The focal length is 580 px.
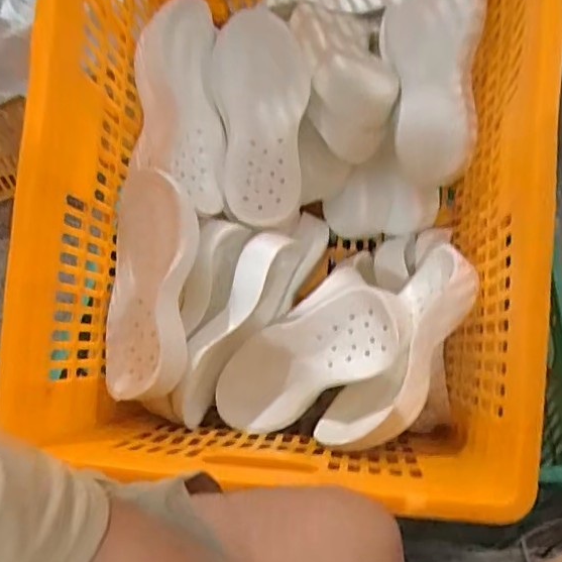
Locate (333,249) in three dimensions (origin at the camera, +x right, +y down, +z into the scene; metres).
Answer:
(0.084, -0.050, 0.929)

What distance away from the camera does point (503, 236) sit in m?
0.582

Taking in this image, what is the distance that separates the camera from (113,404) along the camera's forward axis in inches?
27.56

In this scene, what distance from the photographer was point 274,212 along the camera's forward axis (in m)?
0.729

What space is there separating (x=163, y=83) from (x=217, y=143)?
9.4 centimetres

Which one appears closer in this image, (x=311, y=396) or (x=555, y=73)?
(x=555, y=73)

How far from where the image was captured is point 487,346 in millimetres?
629

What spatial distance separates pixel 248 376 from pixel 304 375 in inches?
2.91

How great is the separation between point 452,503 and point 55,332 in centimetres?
40.7

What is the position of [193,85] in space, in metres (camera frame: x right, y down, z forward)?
(-0.108, -0.241, 0.731)

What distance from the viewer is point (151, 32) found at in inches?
27.59

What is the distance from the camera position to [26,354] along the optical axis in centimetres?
54.1

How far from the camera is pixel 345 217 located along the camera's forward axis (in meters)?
0.837

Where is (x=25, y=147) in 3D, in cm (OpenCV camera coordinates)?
(-25.0, -13.0, 58.1)

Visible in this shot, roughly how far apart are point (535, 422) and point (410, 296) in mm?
252

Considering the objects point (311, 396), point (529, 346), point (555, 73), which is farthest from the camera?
point (311, 396)

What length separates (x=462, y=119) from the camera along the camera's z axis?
0.718 metres

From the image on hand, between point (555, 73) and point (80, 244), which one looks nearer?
point (555, 73)

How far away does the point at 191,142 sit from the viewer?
2.437 feet

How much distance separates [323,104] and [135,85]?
232 millimetres

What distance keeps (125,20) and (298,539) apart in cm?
59.8

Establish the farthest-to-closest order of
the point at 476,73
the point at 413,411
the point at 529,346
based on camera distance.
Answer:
the point at 476,73 → the point at 413,411 → the point at 529,346

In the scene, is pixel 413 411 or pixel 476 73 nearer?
pixel 413 411
